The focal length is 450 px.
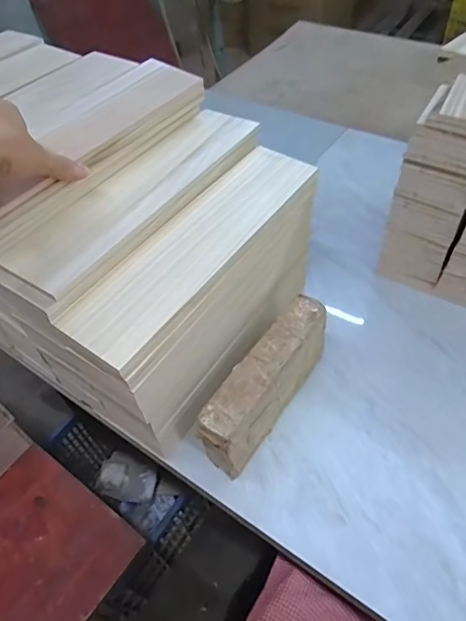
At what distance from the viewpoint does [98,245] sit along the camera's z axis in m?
0.442

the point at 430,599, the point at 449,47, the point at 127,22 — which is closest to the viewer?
the point at 430,599

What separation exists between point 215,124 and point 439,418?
0.456 m

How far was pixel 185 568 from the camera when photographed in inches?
42.06

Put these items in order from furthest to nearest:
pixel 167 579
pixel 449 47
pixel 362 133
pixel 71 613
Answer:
pixel 167 579 > pixel 362 133 > pixel 71 613 > pixel 449 47

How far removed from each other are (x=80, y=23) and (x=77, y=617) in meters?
2.542

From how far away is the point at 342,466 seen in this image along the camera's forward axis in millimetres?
517

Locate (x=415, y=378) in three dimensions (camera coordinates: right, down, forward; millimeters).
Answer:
(238, 88, 585)

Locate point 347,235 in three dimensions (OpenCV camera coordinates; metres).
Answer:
(0.192, -0.125, 0.752)

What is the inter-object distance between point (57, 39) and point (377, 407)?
2525 millimetres

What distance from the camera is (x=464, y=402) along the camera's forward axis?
0.556 metres

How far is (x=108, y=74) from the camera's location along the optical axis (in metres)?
0.576

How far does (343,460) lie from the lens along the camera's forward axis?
0.522 metres

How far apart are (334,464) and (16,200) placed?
1.450 feet

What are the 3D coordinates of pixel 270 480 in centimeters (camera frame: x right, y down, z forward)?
(4.3, 19.5, 51.2)

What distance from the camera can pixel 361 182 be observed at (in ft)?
2.833

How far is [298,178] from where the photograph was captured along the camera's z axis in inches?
20.52

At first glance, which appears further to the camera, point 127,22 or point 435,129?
point 127,22

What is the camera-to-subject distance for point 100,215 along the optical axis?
0.481 meters

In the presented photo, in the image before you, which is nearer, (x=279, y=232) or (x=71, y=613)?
(x=279, y=232)

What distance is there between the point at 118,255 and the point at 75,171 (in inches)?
3.76

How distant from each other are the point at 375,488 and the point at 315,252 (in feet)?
1.230

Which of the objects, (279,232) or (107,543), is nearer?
(279,232)
